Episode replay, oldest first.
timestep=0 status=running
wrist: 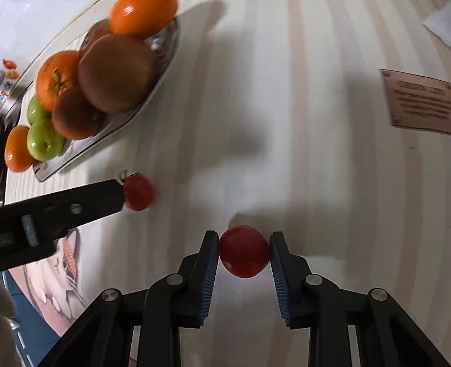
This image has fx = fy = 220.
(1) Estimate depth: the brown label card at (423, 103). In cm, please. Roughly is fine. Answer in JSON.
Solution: {"value_cm": 10}
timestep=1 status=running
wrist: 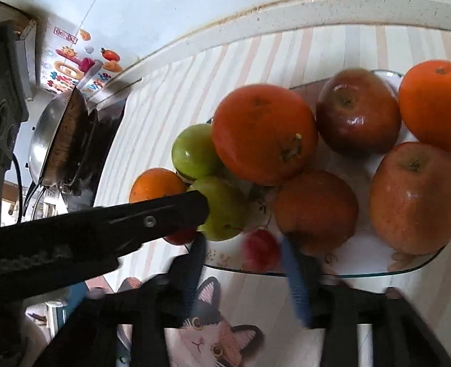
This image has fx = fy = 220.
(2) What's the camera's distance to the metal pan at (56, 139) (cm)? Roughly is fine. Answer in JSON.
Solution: {"value_cm": 40}
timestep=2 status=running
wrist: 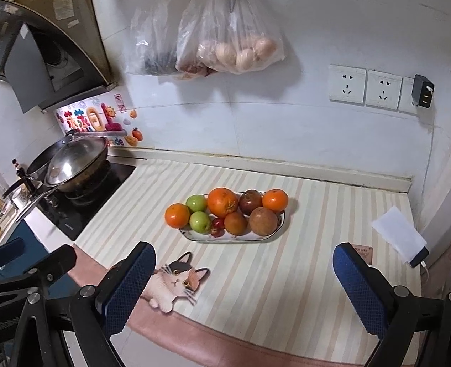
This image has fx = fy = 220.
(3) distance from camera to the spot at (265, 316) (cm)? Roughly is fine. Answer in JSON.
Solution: {"value_cm": 38}
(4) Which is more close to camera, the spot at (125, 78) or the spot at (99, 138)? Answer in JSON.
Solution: {"value": "spot at (125, 78)"}
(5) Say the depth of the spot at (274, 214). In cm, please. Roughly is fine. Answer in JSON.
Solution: {"value_cm": 49}
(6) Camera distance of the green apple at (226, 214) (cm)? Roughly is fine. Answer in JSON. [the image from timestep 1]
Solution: {"value_cm": 17}
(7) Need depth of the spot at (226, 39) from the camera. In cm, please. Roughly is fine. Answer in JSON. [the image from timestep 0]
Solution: {"value_cm": 17}
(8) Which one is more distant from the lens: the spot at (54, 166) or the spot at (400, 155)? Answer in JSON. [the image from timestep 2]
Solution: {"value": "spot at (54, 166)"}
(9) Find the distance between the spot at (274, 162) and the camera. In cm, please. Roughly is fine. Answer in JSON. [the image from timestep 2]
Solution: {"value_cm": 66}
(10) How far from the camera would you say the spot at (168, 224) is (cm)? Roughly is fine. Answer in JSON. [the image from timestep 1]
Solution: {"value_cm": 10}
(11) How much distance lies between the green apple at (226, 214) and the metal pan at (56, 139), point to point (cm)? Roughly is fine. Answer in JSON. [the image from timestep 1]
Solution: {"value_cm": 49}
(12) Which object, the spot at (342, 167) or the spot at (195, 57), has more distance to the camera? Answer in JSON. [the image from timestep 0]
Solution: {"value": "spot at (195, 57)"}
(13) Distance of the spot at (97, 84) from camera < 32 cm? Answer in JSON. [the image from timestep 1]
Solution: {"value": false}
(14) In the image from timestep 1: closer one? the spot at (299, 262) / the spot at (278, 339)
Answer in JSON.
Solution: {"value": "spot at (299, 262)"}
